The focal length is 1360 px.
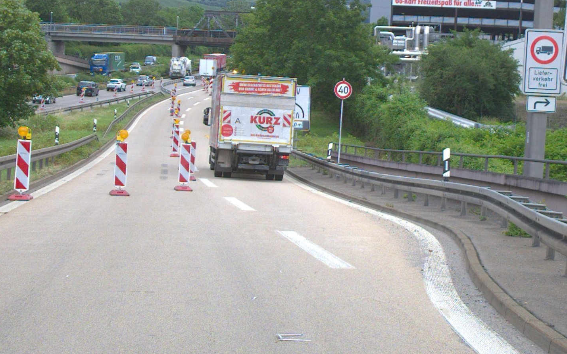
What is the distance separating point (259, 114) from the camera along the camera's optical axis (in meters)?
44.7

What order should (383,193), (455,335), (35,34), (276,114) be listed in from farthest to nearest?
1. (35,34)
2. (276,114)
3. (383,193)
4. (455,335)

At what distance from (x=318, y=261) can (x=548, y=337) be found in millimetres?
6738

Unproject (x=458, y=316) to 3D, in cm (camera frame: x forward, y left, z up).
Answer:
(1204, -154, -122)

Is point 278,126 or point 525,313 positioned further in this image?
point 278,126

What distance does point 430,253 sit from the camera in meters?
18.3

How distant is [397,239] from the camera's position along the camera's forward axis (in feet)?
67.8

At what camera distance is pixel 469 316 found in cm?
1212

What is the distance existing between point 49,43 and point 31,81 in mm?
2216

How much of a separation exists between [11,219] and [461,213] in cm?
892

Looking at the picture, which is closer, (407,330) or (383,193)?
(407,330)

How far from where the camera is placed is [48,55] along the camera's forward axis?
69040 mm

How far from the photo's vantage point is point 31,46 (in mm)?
68058

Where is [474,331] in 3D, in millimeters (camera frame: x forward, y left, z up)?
(11102, -1556, -1255)

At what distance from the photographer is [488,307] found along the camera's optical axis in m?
12.8

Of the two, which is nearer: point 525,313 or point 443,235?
point 525,313

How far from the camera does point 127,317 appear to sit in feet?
37.3

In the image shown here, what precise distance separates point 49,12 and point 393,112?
66.7 feet

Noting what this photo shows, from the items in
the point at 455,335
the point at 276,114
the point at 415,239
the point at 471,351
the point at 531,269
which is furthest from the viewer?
the point at 276,114

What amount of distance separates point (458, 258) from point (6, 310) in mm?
7755

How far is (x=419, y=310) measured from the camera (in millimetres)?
12402

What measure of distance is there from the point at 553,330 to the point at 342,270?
551cm

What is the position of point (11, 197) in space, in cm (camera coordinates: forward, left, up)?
(2702, 541, -41)
